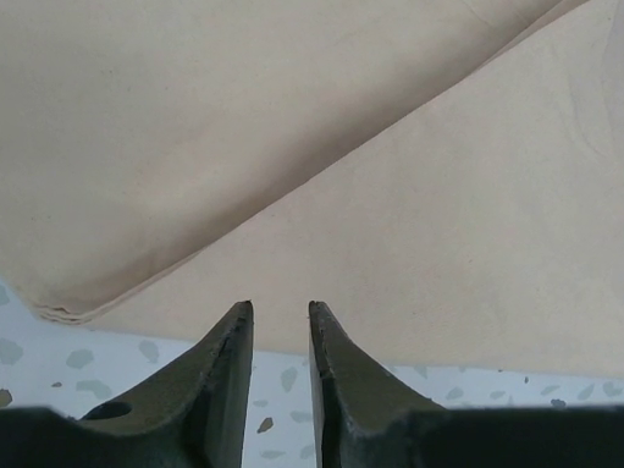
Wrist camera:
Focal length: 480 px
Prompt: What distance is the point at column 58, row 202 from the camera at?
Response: 0.229 metres.

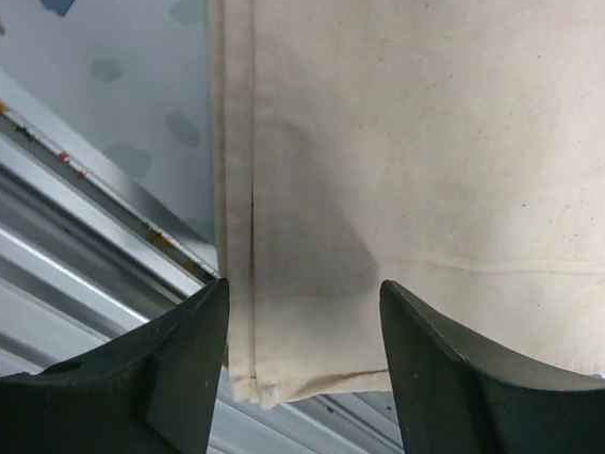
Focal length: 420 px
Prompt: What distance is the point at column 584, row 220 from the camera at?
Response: 0.158 metres.

